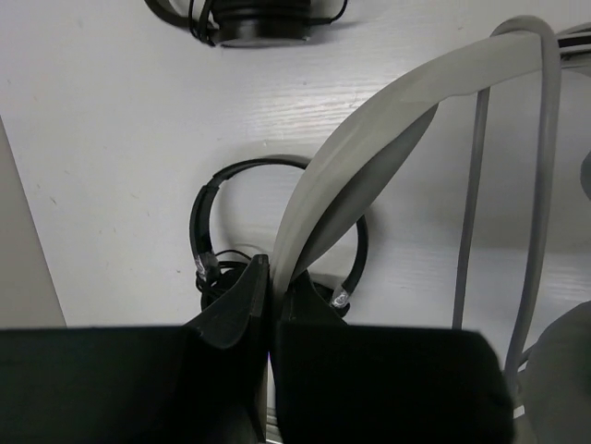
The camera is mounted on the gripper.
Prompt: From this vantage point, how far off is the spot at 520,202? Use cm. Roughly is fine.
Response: 26

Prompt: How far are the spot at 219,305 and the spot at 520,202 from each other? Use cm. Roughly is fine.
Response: 25

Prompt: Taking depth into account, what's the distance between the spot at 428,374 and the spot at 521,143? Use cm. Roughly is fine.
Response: 27

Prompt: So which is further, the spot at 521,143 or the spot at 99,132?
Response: spot at 99,132

